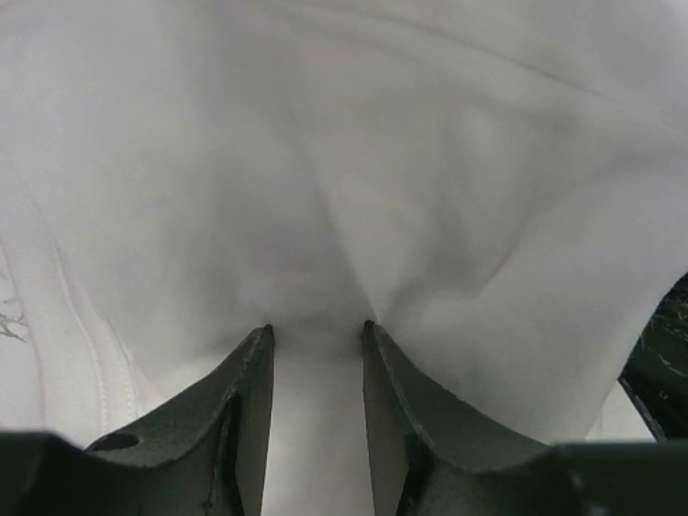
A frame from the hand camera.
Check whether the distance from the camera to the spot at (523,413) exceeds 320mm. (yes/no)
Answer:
No
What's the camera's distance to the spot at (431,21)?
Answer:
Approx. 119mm
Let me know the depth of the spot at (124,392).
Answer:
Approx. 159mm
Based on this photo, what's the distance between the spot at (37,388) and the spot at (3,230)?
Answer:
Approx. 51mm
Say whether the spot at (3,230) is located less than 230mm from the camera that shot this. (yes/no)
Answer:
Yes
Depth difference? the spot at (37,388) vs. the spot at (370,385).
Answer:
Approx. 33mm
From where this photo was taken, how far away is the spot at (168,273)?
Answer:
Approx. 143mm
